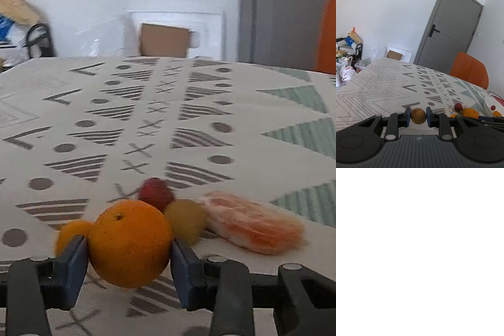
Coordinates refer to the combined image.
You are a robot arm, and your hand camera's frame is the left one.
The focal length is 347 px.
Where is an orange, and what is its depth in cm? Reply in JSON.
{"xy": [130, 244], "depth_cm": 12.2}
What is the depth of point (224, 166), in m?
0.247
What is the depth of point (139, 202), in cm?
13.8
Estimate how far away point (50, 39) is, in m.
1.775
